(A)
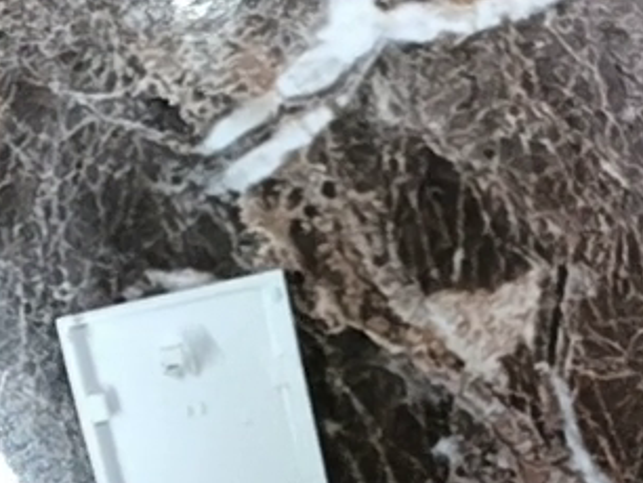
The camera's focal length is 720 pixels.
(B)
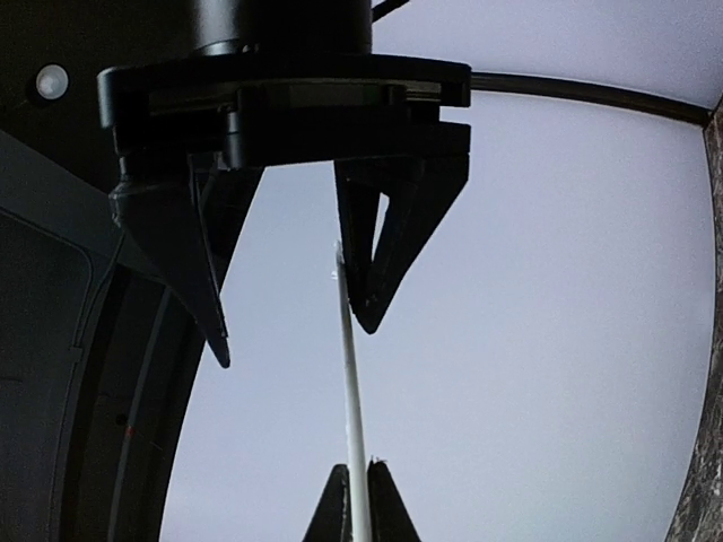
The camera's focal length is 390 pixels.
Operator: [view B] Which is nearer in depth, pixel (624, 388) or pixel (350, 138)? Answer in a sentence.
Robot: That would be pixel (350, 138).
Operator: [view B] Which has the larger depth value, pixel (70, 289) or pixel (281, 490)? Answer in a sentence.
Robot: Pixel (70, 289) lies farther out.
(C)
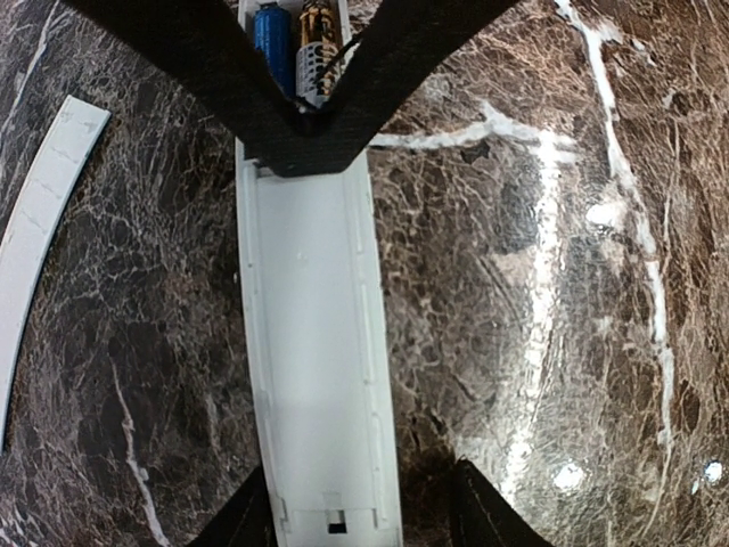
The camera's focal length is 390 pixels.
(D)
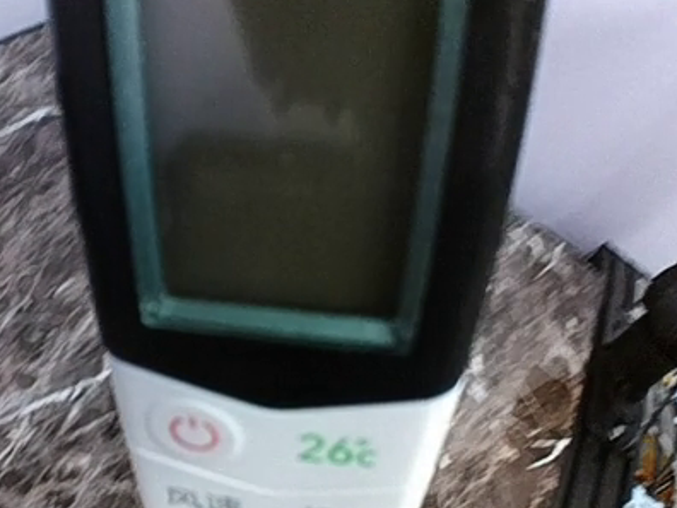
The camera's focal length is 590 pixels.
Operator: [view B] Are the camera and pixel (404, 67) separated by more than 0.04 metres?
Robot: yes
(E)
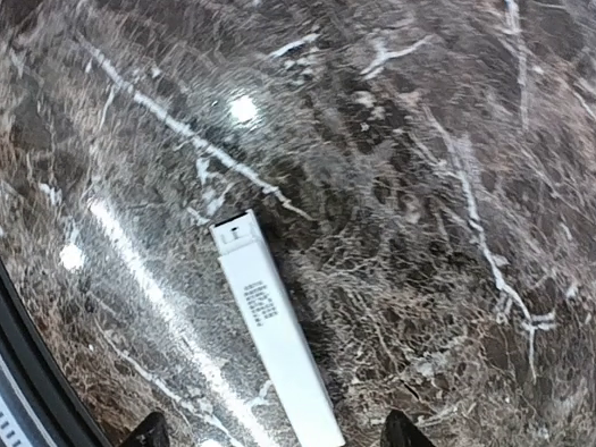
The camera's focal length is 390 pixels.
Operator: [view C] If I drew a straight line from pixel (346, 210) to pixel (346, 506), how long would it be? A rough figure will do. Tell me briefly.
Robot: Around 0.06 metres.
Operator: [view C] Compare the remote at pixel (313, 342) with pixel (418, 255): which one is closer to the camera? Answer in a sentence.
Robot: The remote at pixel (313, 342) is closest.
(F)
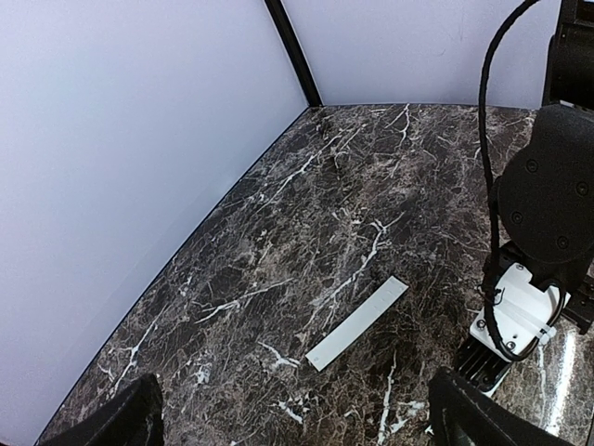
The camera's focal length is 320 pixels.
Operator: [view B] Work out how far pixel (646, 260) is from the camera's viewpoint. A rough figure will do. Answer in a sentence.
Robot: I'd say 0.52 metres.
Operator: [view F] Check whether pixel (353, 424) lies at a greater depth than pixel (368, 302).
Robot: no
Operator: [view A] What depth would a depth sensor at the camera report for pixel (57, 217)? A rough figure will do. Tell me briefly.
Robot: Close to 0.09 metres.
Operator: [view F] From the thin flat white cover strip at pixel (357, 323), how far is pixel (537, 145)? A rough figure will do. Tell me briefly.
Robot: Best guess: 0.30 metres.
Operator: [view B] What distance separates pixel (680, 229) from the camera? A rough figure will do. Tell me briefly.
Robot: Maybe 0.50 metres.
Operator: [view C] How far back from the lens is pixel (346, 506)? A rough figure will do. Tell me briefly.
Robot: 0.07 metres from the camera.
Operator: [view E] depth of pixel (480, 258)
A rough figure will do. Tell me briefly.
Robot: Estimated at 0.26 metres.
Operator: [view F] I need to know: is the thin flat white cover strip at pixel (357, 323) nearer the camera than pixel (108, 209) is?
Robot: yes
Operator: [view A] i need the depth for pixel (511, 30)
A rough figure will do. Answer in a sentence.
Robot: The depth is 0.09 metres.
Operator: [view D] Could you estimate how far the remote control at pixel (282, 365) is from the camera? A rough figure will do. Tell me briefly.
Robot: Depth: 0.05 metres.
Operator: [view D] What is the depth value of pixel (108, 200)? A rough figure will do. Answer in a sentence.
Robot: It's roughly 0.04 metres from the lens.
